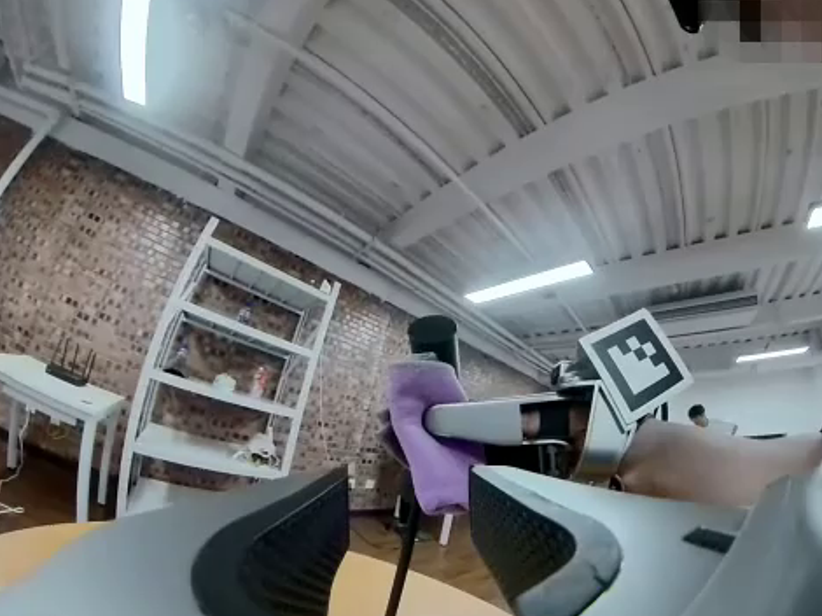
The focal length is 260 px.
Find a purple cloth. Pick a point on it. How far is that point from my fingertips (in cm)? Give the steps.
Where the fingertips would meet: pixel (430, 453), depth ≈ 11.0 cm
Purple cloth: pixel (439, 462), depth ≈ 17.5 cm
Forward = object depth - fingertip depth = 17.5 - 11.0 = 6.5 cm
Right of the fingertips ≈ 1.2 cm
Down from the fingertips ≈ 3.9 cm
Distance = √(forward² + right² + down²) = √(6.5² + 1.2² + 3.9²) = 7.7 cm
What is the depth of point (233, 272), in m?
1.730
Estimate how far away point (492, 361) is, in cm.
426.3
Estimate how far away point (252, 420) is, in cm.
189.5
